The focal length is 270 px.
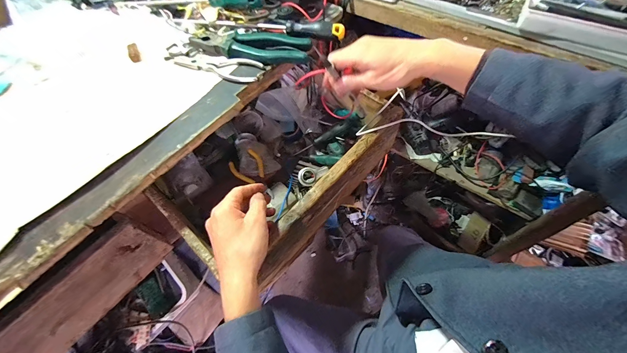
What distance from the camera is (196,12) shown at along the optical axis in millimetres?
478

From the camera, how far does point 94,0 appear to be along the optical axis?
1.766 ft

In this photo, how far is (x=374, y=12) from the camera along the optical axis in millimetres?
501

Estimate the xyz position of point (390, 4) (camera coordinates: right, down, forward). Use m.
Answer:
(0.135, -0.300, 0.478)

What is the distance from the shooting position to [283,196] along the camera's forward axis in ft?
1.588

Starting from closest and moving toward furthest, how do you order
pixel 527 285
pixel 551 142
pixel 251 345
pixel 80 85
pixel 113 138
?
pixel 527 285
pixel 251 345
pixel 551 142
pixel 113 138
pixel 80 85

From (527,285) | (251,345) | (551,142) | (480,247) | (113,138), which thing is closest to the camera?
(527,285)

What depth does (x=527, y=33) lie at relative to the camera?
1.307 feet

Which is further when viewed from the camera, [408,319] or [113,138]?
[408,319]

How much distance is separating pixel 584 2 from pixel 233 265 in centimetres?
57.8

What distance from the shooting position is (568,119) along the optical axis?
29.7 centimetres

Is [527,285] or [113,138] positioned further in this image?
[113,138]

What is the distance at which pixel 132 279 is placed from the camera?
1.539ft

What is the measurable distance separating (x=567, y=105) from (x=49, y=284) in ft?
2.166

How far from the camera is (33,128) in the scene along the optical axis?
403mm

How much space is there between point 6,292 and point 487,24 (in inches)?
28.11

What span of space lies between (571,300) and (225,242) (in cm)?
31.4

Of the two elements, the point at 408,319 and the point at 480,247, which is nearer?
the point at 408,319

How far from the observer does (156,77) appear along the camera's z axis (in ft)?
1.454

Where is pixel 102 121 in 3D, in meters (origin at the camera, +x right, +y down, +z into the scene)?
(-0.315, -0.083, 0.407)

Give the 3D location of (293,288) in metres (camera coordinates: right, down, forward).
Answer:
(-0.079, 0.444, 1.084)

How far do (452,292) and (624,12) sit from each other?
0.443 meters
